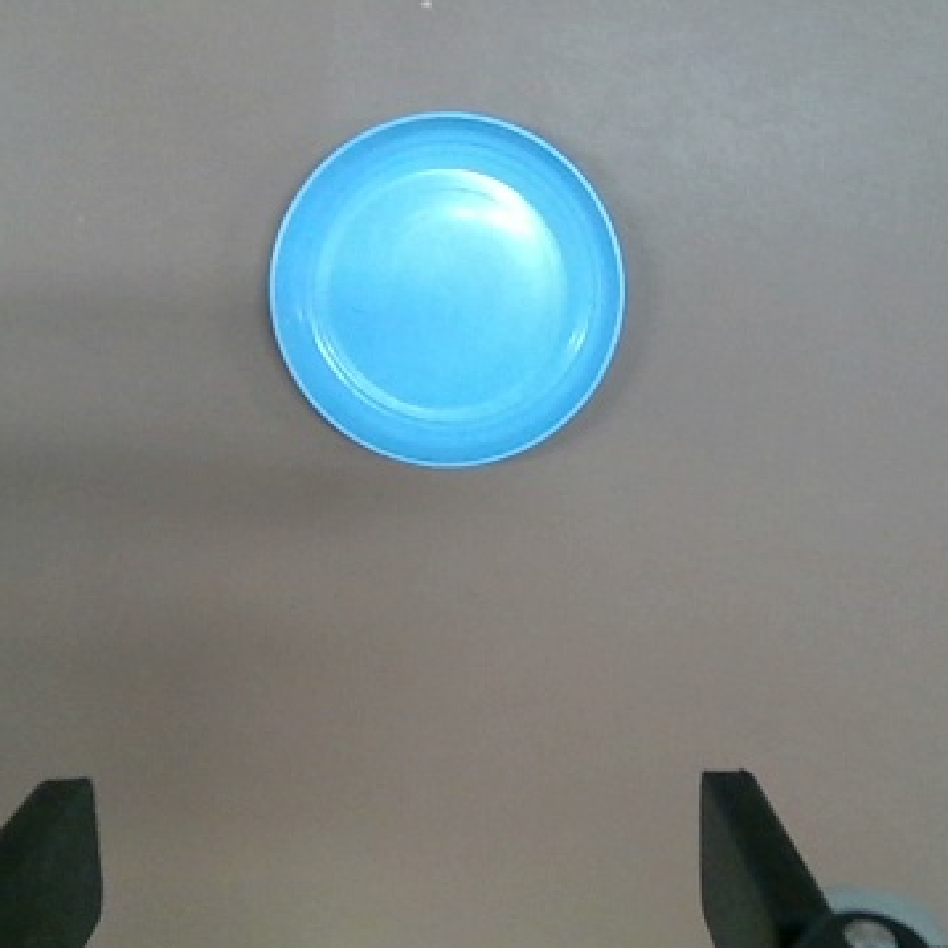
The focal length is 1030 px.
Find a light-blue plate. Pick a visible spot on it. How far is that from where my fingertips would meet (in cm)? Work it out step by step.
Where the fingertips would meet: pixel (400, 790), depth ≈ 16.4 cm
Light-blue plate: pixel (446, 255), depth ≈ 57.5 cm
Forward = object depth - fingertip depth = 57.5 - 16.4 = 41.1 cm
Right of the fingertips ≈ -0.1 cm
Down from the fingertips ≈ -15.0 cm
Distance = √(forward² + right² + down²) = √(41.1² + (-0.1)² + (-15.0)²) = 43.8 cm
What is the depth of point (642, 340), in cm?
58.9
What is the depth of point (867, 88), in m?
0.554
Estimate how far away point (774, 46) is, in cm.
55.1
